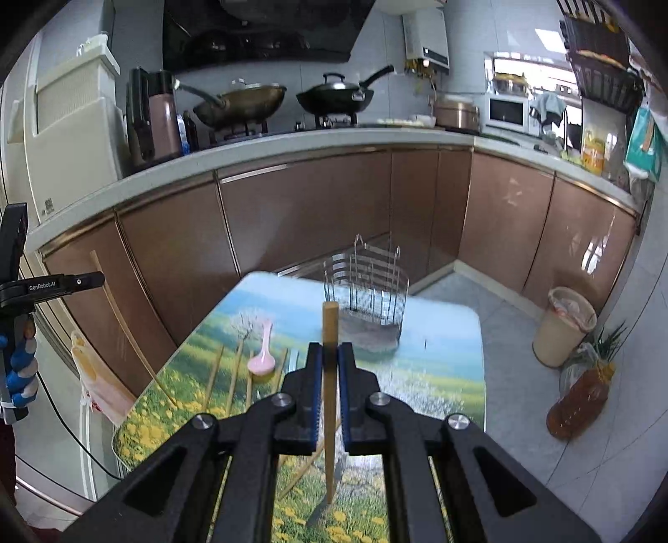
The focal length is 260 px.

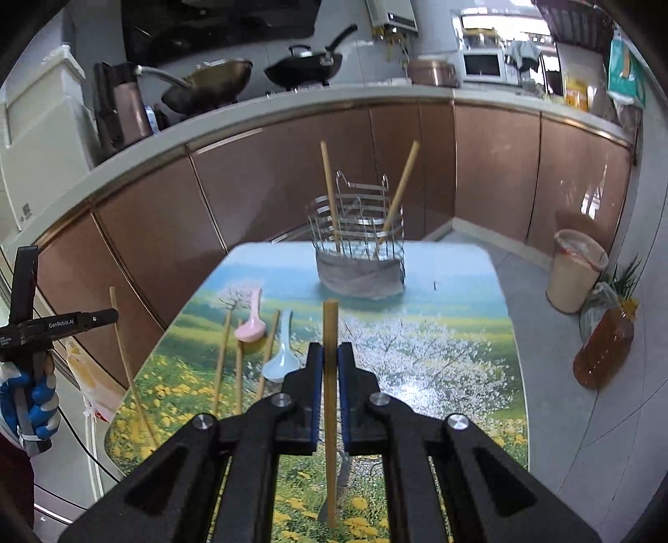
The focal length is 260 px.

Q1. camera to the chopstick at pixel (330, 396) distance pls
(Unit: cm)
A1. 12.2 centimeters

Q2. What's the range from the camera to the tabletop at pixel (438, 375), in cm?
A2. 27.9 centimeters

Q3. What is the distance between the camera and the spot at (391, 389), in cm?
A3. 28.1 centimeters

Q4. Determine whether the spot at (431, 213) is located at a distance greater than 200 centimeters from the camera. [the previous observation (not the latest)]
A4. no

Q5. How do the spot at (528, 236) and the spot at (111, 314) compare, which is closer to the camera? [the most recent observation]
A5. the spot at (111, 314)

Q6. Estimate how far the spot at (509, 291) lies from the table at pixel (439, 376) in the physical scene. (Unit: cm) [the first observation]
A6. 106.6 centimeters

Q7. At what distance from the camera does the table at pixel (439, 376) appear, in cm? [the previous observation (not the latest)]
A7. 39.2 centimeters

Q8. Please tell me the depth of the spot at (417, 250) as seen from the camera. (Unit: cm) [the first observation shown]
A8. 110.2 centimeters

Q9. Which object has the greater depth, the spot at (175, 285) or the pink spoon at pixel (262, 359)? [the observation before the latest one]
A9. the spot at (175, 285)

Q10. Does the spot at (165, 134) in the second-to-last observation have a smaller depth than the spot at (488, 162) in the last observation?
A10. yes

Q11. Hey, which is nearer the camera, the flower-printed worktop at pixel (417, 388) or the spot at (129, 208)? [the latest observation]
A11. the flower-printed worktop at pixel (417, 388)

